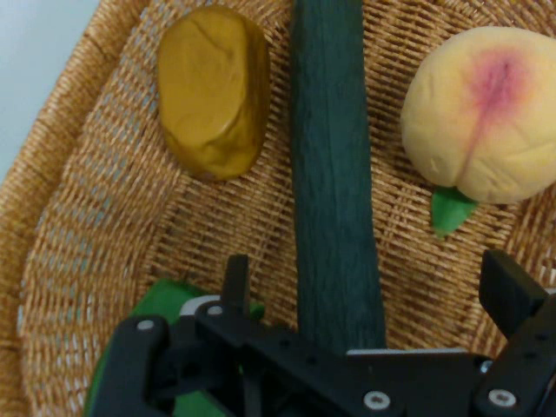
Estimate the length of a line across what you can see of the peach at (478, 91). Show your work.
Actual span ≈ 7.4 cm
Edge pixels: (478, 28), (478, 201)
Span in the image = 201 - 28 = 173 px
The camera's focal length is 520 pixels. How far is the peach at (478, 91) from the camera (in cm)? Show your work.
Depth = focal length * actual span / span in the image = 520 * 7.4 / 173 = 22.2 cm
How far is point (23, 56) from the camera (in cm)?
33.4
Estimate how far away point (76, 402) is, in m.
0.25
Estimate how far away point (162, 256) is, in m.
0.28
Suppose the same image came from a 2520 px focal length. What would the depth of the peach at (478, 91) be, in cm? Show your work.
Depth = focal length * actual span / span in the image = 2520 * 7.4 / 173 = 107.8 cm
